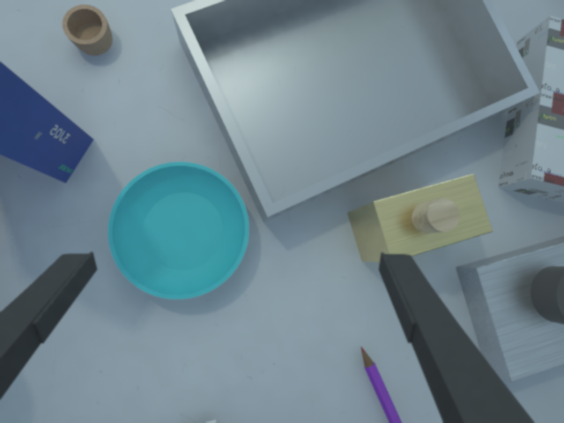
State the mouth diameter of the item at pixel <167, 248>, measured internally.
around 9 centimeters

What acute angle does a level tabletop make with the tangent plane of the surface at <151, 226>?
around 0 deg

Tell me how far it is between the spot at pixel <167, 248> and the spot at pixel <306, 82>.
around 17 centimeters

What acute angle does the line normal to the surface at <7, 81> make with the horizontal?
around 0 deg

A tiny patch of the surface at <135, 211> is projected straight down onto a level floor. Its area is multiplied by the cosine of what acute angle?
around 37 deg

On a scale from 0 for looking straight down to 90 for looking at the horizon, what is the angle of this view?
around 10 deg

